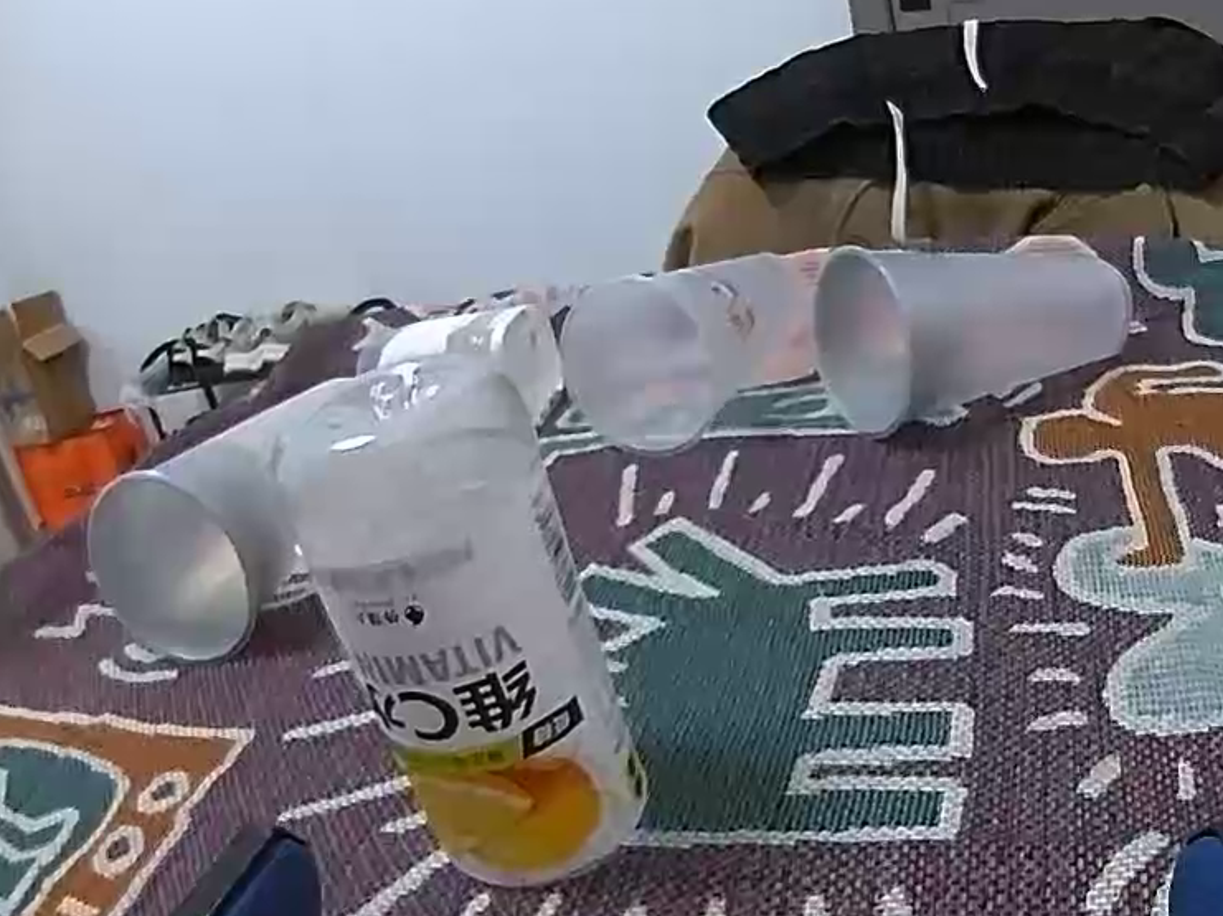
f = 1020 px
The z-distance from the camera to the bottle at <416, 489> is 207 mm.
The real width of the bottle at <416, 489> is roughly 57 mm.
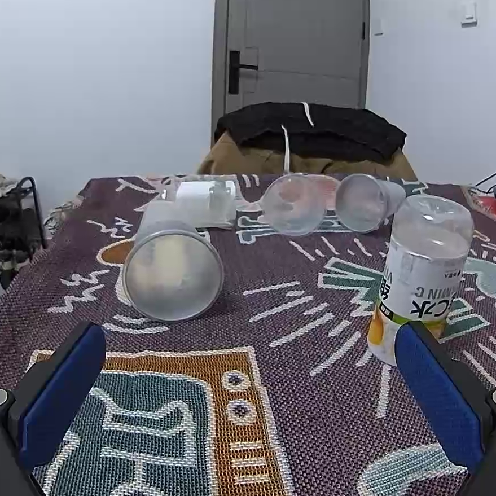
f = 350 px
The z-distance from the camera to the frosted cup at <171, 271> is 292 mm.
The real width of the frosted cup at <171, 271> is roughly 84 mm.
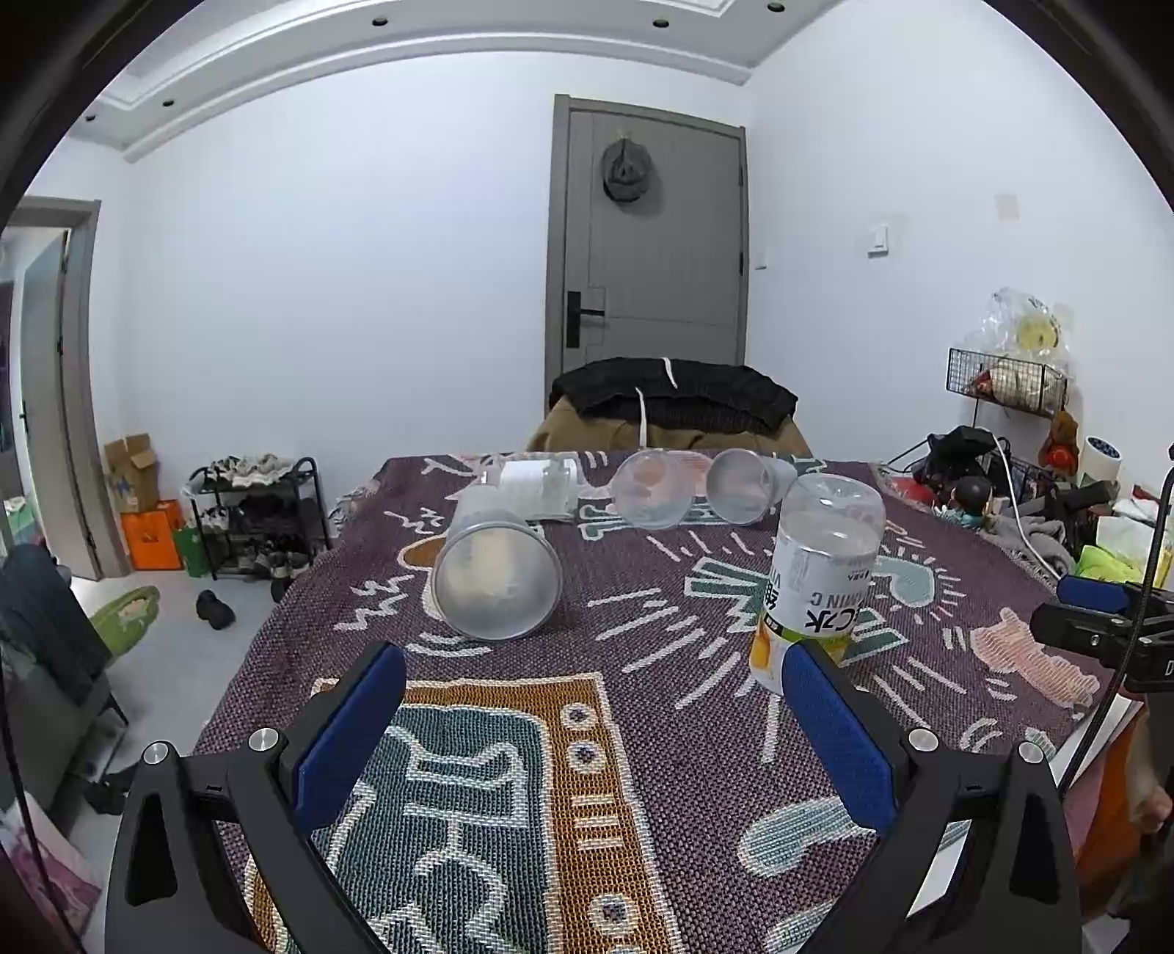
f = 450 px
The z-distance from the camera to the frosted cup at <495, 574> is 294 mm.
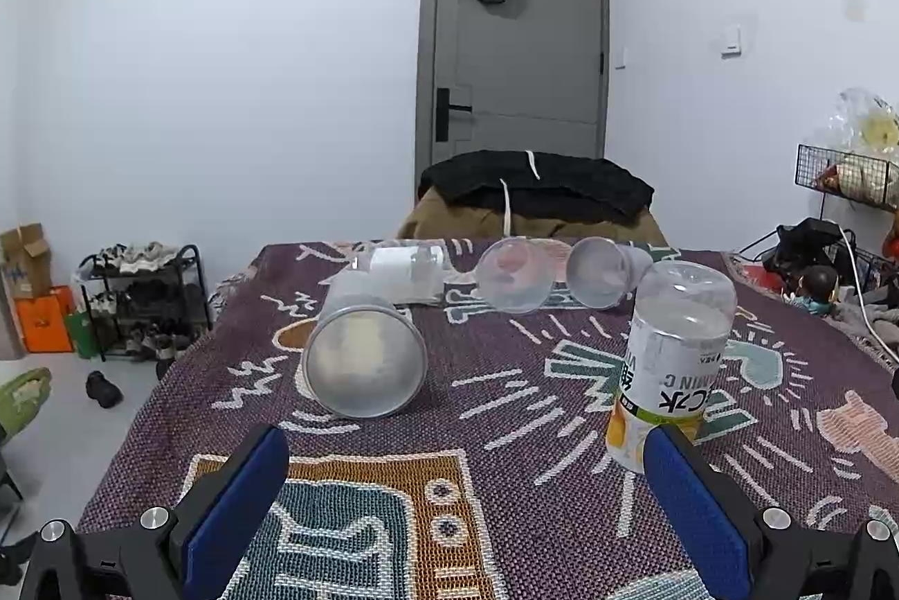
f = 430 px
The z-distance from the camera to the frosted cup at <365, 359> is 291 mm.
